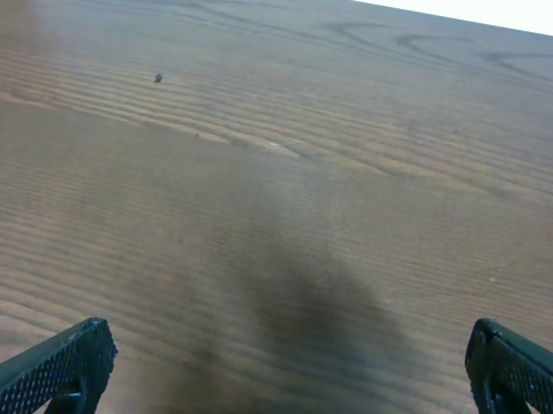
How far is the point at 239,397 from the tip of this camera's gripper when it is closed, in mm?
121

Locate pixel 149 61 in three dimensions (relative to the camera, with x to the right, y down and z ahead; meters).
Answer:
(-0.133, -0.152, 0.390)

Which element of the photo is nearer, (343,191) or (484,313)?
(484,313)

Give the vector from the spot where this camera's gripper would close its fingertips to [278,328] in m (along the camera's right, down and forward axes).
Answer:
(0.000, 0.038, 0.125)

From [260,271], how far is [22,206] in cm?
17.3

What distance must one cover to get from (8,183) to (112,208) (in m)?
0.081

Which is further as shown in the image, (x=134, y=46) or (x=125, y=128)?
(x=134, y=46)

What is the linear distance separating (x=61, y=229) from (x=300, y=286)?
16.4 centimetres

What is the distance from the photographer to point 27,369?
0.229 feet

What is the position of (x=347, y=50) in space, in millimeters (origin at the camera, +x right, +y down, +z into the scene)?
(84, -186, 440)

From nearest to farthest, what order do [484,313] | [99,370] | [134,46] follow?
1. [99,370]
2. [484,313]
3. [134,46]

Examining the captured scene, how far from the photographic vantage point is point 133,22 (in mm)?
440

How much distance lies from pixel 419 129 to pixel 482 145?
0.059 meters

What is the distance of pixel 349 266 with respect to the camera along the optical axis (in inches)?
9.86

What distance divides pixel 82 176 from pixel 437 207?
273 millimetres

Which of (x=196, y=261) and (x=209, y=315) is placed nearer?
(x=209, y=315)

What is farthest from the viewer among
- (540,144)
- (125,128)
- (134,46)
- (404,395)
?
(134,46)

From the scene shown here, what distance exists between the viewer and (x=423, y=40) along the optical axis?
0.472 meters

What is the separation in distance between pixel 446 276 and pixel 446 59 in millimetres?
311

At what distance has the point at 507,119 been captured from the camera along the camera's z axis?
0.376 meters

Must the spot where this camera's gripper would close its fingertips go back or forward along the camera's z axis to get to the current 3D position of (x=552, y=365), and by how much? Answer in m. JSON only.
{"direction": "back", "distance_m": 0.027}

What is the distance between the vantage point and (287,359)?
0.686 feet

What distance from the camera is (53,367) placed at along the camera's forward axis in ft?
0.252

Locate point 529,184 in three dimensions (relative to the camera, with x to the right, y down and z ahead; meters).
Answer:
(0.218, -0.019, 0.316)

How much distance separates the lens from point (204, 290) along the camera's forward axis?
0.232 meters

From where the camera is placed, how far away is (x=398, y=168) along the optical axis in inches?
12.43

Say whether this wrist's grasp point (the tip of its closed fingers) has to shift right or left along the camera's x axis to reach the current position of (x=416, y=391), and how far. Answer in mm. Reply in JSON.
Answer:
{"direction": "right", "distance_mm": 76}
